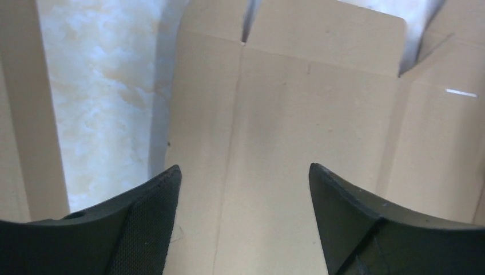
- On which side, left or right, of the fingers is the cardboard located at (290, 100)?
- Right.
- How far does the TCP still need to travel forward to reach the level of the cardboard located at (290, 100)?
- 5.2 inches.
